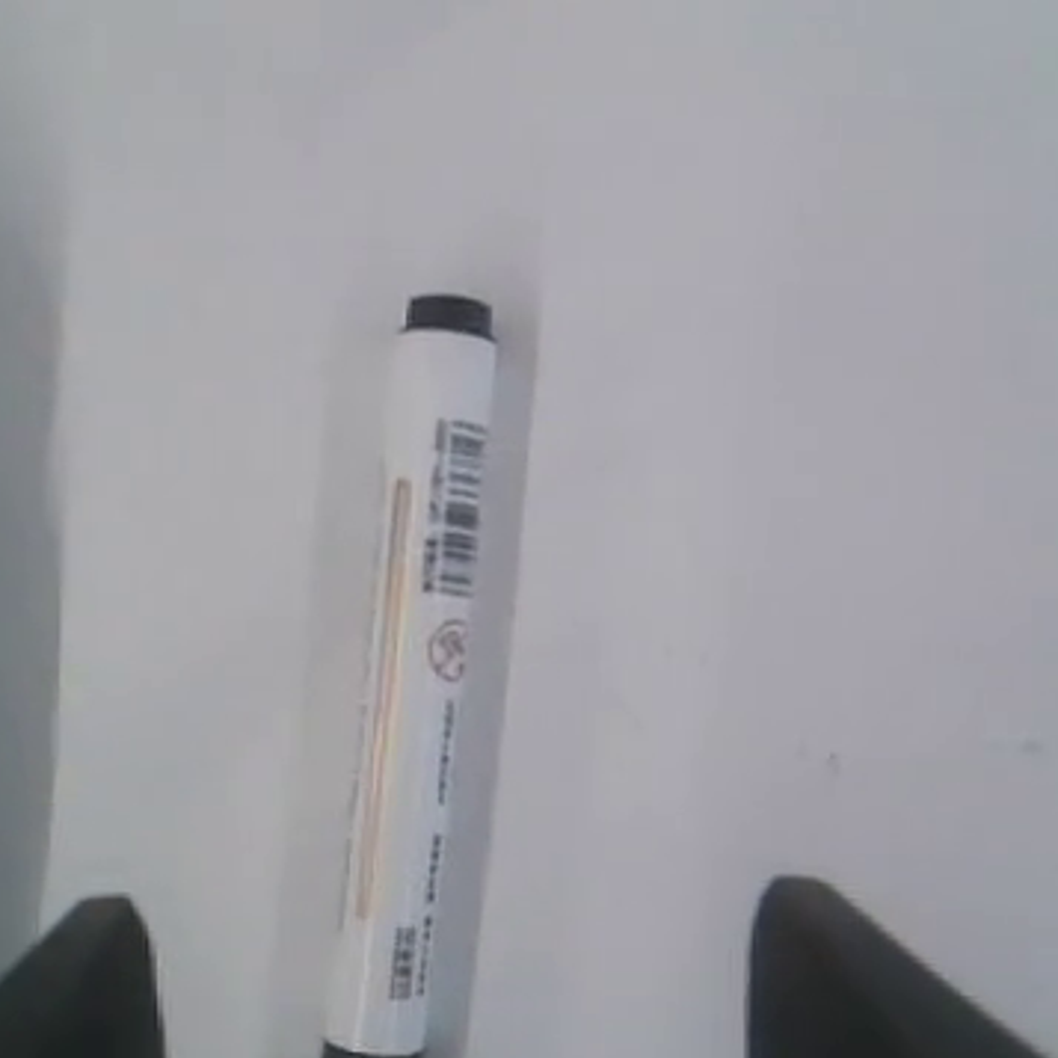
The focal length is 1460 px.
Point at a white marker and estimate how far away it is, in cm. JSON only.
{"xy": [425, 570], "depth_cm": 20.6}
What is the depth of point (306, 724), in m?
0.215
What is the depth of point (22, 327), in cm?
22.7
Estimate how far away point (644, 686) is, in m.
0.207
